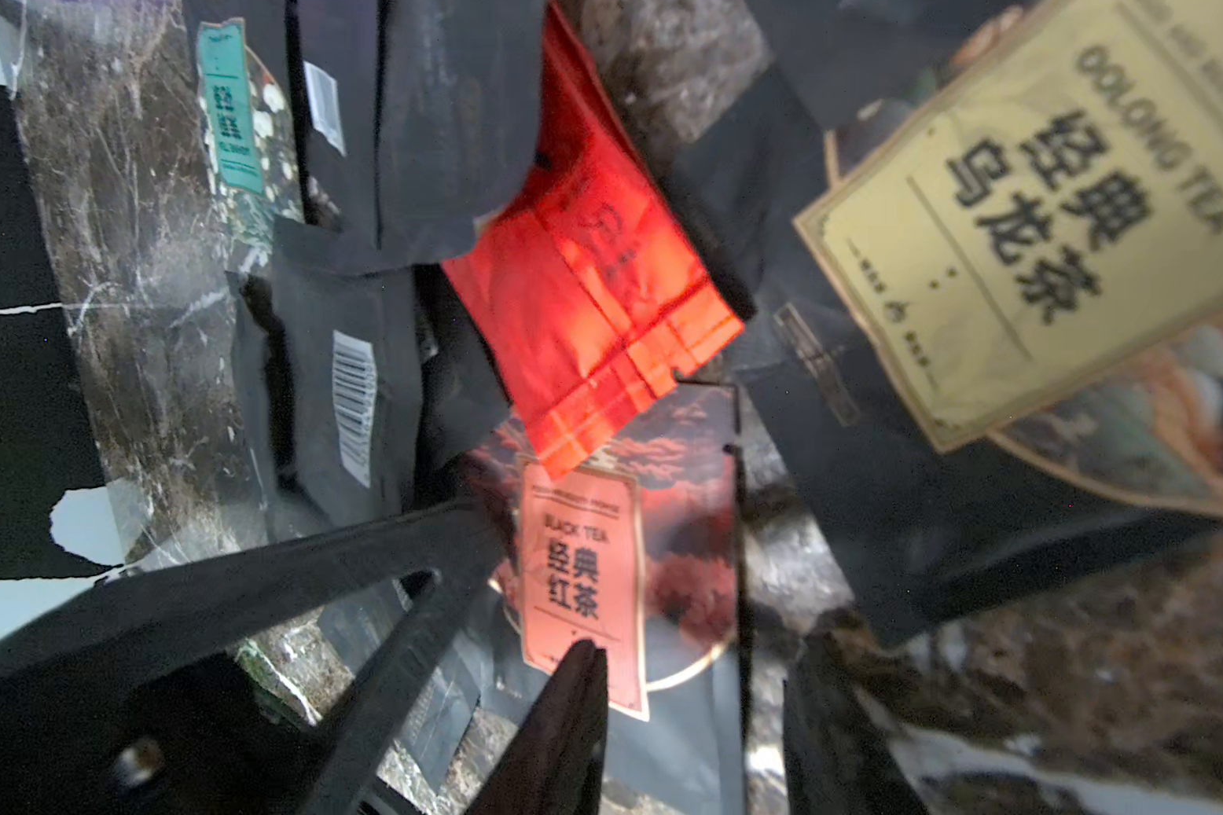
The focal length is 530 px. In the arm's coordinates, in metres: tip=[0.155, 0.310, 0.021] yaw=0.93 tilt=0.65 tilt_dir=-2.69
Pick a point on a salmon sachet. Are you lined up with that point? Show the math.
Salmon sachet: pixel (578, 566)
Going straight down, the gripper lands at: (723, 620)
Offset right in the picture ≈ -0.037 m
Offset up in the picture ≈ -0.002 m
Picture right, in the arm's axes = (cos(yaw), sin(yaw)) = (cos(0.93), sin(0.93)) = (0.598, 0.802)
Picture up, in the arm's axes = (-sin(yaw), cos(yaw)) = (-0.802, 0.598)
Move = offset right × picture right + offset up × picture up = -0.037 × (0.598, 0.802) + (-0.002) × (-0.802, 0.598) = (-0.021, -0.031) m
Goal = tip + move = (0.155, 0.310) + (-0.021, -0.031) = (0.134, 0.279) m
Length of the move = √((-0.021)² + (-0.031)²) = 0.037 m
Lined up (within 0.02 m)? 0.037 ≥ 0.02, so no
